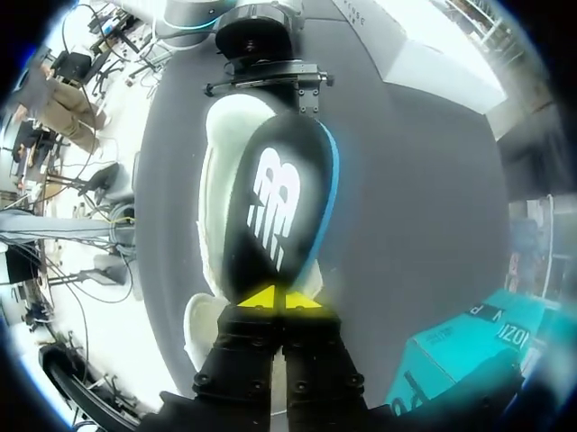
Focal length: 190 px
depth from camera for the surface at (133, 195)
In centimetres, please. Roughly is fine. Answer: 74 cm
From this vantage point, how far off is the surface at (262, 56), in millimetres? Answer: 144 mm
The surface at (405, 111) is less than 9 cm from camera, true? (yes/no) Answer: no
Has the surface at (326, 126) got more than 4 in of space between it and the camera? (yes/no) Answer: yes
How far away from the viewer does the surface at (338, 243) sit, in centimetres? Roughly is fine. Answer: 20 cm
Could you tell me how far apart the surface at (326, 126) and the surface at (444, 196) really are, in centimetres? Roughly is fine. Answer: 19 cm
